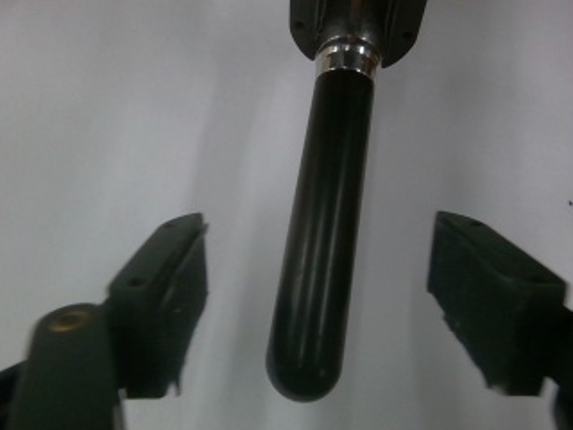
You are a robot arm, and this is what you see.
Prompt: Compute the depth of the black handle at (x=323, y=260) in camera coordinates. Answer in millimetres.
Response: 87 millimetres

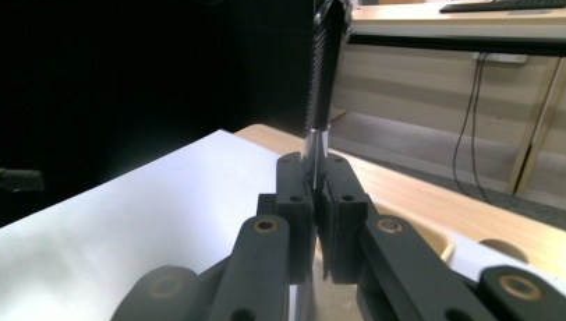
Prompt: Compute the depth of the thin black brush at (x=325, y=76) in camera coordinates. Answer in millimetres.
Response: 77 millimetres

